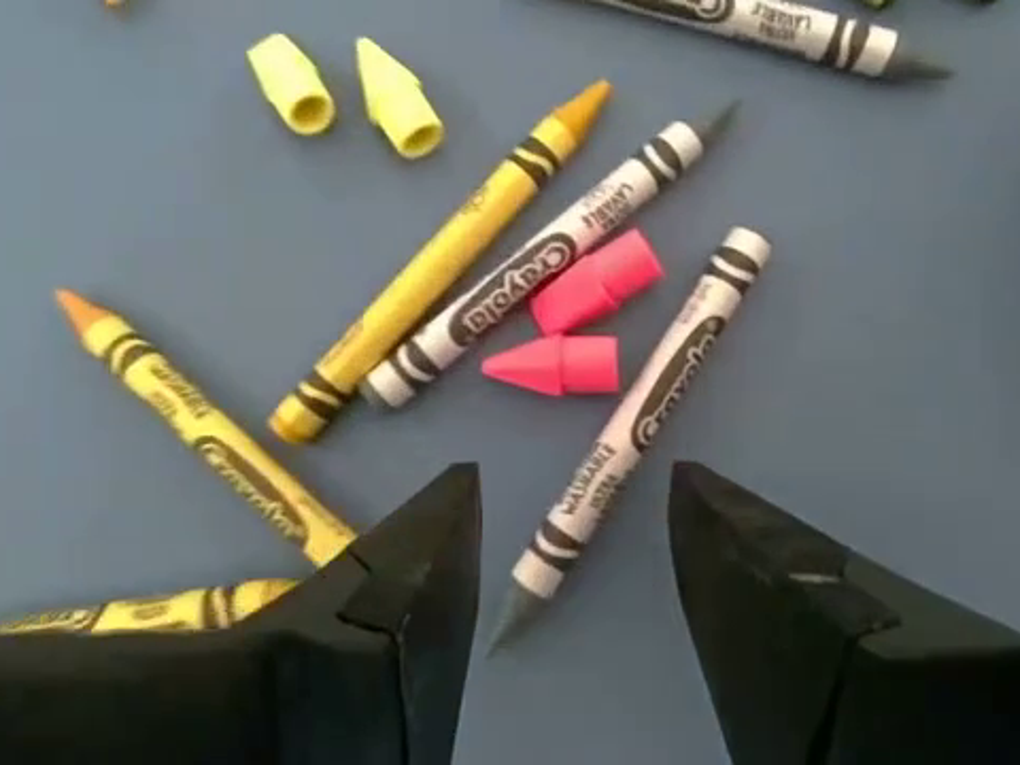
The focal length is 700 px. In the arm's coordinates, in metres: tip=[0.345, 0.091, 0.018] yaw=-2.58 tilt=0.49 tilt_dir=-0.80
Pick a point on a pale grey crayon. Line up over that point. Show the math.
Pale grey crayon: at (634, 434)
Going straight down, the gripper lands at: (586, 496)
Offset right in the image ≈ 0.008 m
Offset up in the image ≈ 0.011 m
Image right, in the arm's axes = (cos(yaw), sin(yaw)) = (cos(-2.58), sin(-2.58)) = (-0.846, -0.533)
Image up, in the arm's axes = (-sin(yaw), cos(yaw)) = (0.533, -0.846)
Move = offset right × image right + offset up × image up = 0.008 × (-0.846, -0.533) + 0.011 × (0.533, -0.846) = (-0.001, -0.014) m
New position = tip + move = (0.345, 0.091) + (-0.001, -0.014) = (0.344, 0.077) m
Distance to move = √((-0.001)² + (-0.014)²) = 0.014 m
Lined up before moving (within 0.02 m)? 0.014 < 0.02, so yes
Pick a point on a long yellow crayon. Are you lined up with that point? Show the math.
Long yellow crayon: at (436, 256)
Going straight down, the gripper lands at: (586, 496)
Offset right in the image ≈ -0.028 m
Offset up in the image ≈ 0.046 m
Image right, in the arm's axes = (cos(yaw), sin(yaw)) = (cos(-2.58), sin(-2.58)) = (-0.846, -0.533)
Image up, in the arm's axes = (-sin(yaw), cos(yaw)) = (0.533, -0.846)
Move = offset right × image right + offset up × image up = -0.028 × (-0.846, -0.533) + 0.046 × (0.533, -0.846) = (0.048, -0.024) m
New position = tip + move = (0.345, 0.091) + (0.048, -0.024) = (0.393, 0.067) m
Distance to move = √(0.048² + (-0.024)²) = 0.054 m
Lined up (within 0.02 m)? 0.054 ≥ 0.02, so no
